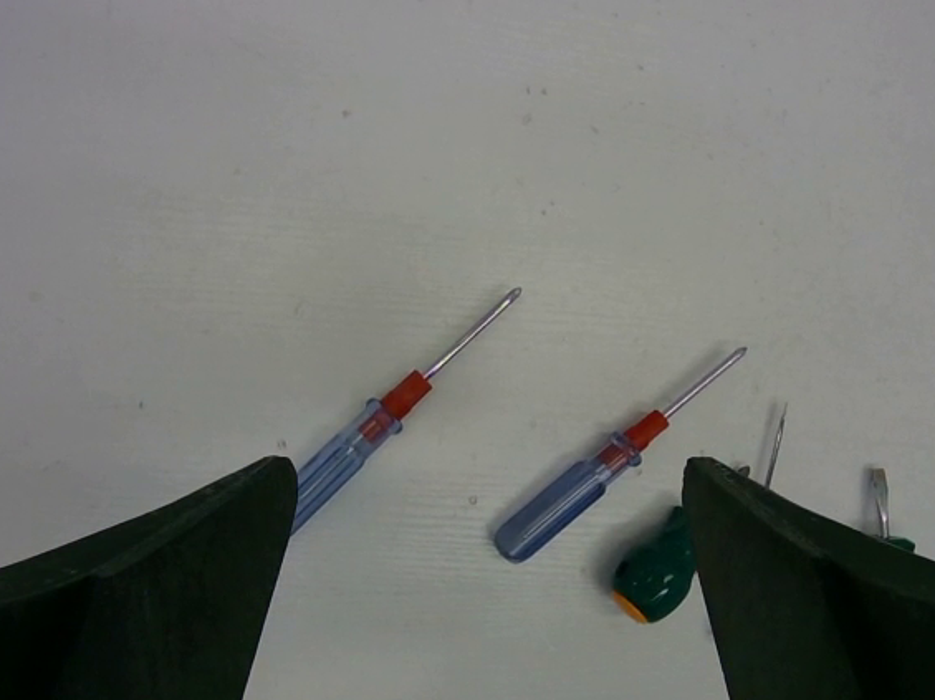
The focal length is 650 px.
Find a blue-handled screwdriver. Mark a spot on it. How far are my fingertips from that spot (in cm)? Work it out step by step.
Where the fingertips would meet: at (486, 471), depth ≈ 14.9 cm
Blue-handled screwdriver: at (583, 482), depth ≈ 30.6 cm
Ahead = object depth − fingertip depth = 30.6 − 14.9 = 15.7 cm
Right of the fingertips ≈ 4.0 cm
Down from the fingertips ≈ 2.3 cm
Distance = √(ahead² + right² + down²) = √(15.7² + 4.0² + 2.3²) = 16.4 cm
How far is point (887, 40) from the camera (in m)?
0.344
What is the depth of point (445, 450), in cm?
30.5
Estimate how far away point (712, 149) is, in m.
0.325
